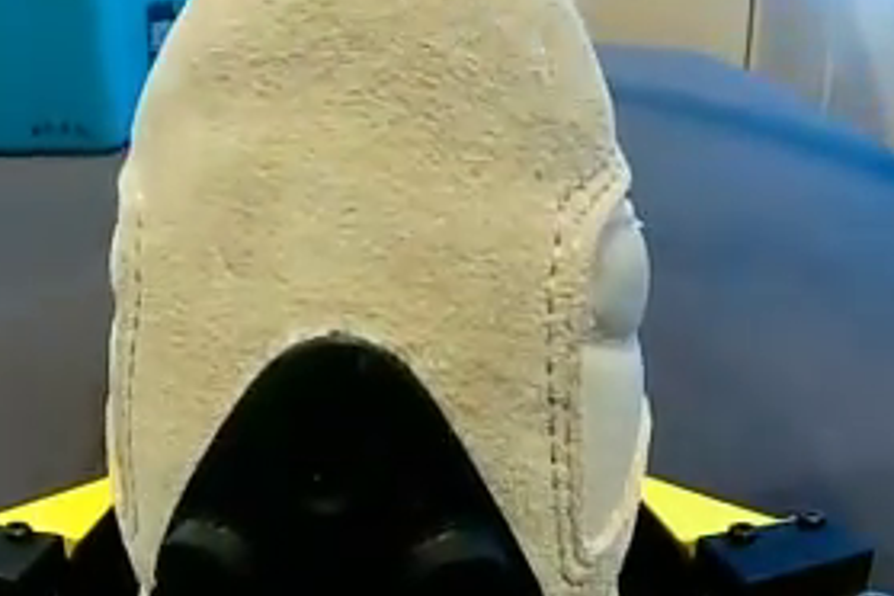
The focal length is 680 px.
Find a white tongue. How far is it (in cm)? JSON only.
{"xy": [373, 155], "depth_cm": 8.3}
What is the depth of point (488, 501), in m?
0.075
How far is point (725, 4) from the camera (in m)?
1.921
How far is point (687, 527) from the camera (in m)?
0.094
